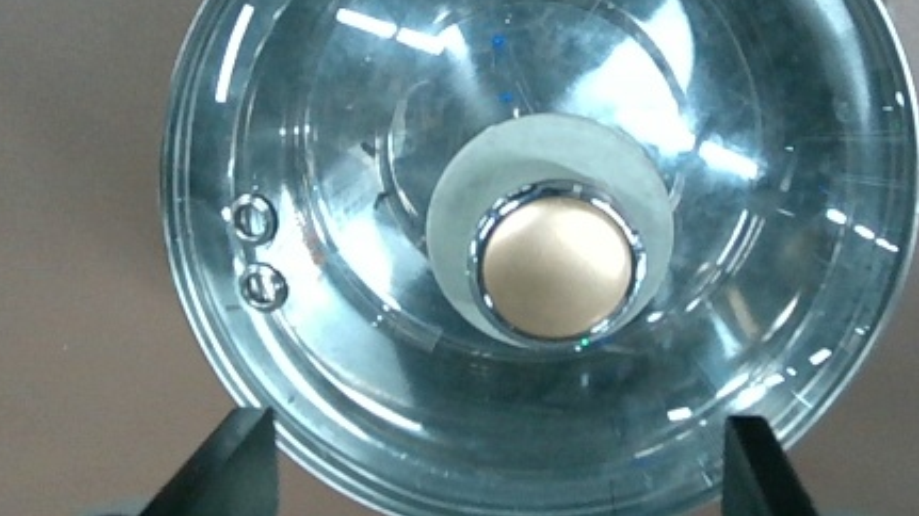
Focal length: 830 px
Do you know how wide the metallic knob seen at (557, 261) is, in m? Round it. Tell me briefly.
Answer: Side to side, the width of the metallic knob seen at (557, 261) is about 0.04 m.
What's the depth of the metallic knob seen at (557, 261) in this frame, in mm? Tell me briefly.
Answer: The camera sees the metallic knob seen at (557, 261) at a depth of 197 mm.
